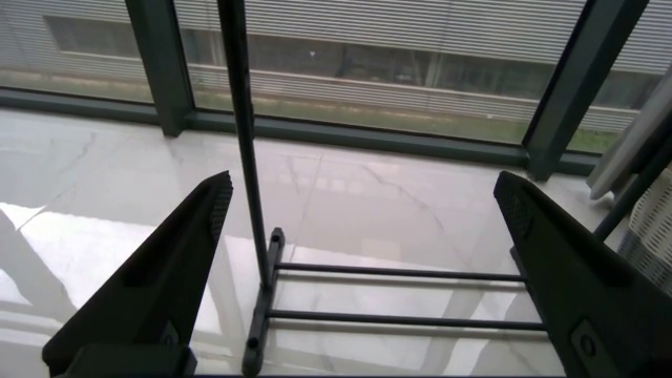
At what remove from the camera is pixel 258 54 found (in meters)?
1.318

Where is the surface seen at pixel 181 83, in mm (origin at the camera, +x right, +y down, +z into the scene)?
(-607, -435, 1362)

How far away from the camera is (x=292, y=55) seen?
1305 millimetres

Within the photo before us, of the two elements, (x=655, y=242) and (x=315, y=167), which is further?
(x=315, y=167)

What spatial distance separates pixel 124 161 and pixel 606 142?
6.047 ft

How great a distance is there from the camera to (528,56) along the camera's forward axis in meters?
1.208

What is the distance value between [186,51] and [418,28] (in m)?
0.896

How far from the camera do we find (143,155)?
50.16 inches

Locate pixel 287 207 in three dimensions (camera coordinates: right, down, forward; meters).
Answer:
(-0.147, 0.051, 1.111)

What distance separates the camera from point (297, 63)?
4.334ft

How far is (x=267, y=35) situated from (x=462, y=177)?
0.907m

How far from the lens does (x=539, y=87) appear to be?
1267 millimetres

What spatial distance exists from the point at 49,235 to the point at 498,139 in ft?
5.188

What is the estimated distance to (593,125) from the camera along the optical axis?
1293 mm

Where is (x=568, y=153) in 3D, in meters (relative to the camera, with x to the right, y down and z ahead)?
(0.928, -0.150, 1.328)

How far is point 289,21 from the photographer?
1234 millimetres

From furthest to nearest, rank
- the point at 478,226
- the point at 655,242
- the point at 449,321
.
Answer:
the point at 478,226 → the point at 449,321 → the point at 655,242

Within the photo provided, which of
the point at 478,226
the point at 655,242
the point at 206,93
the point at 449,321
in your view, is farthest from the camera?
the point at 206,93

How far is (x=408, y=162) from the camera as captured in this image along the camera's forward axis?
133.2 cm

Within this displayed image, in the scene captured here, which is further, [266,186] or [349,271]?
[266,186]

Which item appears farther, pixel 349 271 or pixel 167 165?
pixel 167 165

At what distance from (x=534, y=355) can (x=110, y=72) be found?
1.765 meters

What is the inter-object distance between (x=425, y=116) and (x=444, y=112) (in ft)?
0.242
